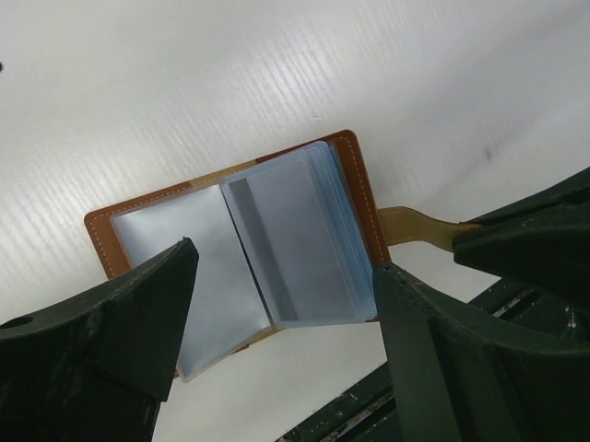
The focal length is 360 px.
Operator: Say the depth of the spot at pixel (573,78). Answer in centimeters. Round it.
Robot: Close to 26 cm.
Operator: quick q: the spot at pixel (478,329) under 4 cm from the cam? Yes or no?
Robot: No.
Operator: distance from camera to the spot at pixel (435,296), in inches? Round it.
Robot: Approximately 4 in.
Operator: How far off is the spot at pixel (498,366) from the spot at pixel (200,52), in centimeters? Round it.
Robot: ~20 cm
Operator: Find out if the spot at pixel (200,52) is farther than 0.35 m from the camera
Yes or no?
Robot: No.
